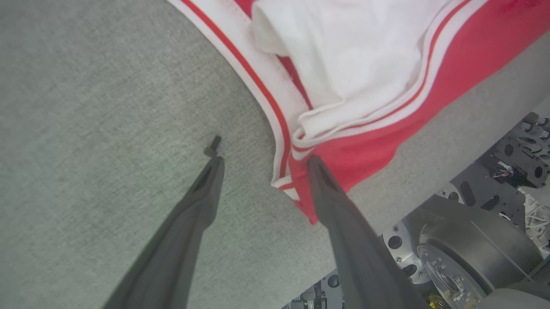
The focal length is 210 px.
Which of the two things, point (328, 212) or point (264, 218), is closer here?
point (328, 212)

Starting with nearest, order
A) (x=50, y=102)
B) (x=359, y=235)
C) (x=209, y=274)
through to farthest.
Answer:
(x=359, y=235) < (x=50, y=102) < (x=209, y=274)

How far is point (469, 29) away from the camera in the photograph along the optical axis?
0.124 m

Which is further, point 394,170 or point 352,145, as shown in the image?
point 394,170

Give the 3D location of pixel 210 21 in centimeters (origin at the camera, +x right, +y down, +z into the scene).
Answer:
(-3.4, -6.6, 11.0)

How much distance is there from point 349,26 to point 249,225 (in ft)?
0.424

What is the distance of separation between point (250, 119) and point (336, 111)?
0.156 ft

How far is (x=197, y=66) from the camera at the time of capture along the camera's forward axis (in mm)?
113

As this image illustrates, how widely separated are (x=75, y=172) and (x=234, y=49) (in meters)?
0.110

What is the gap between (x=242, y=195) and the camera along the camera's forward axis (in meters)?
0.128

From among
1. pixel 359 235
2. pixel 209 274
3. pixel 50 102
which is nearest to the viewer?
pixel 359 235

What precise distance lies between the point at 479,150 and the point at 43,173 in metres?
0.289

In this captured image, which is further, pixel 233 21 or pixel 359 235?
pixel 233 21

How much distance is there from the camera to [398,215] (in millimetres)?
152

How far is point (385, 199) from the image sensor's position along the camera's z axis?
0.147 m

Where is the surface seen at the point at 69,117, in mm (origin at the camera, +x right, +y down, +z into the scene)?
(-110, -15, 108)

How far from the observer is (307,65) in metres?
0.107

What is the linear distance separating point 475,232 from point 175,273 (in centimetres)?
39.0

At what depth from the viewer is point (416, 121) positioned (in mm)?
131

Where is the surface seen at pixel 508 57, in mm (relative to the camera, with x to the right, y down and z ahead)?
(159, -61, 135)

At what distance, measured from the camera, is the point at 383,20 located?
0.382 feet

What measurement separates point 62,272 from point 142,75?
0.128 metres

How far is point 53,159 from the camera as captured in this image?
10.9 cm
